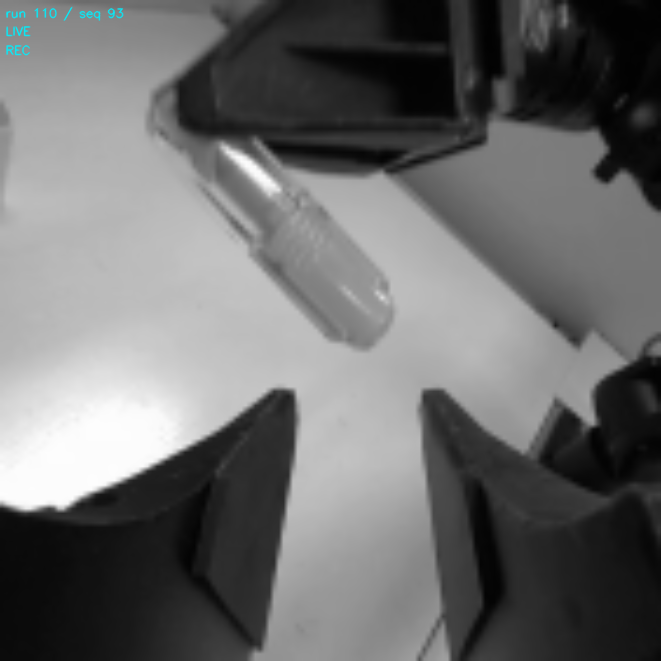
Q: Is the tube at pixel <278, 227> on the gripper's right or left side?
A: left
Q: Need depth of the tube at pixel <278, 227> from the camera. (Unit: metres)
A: 0.145
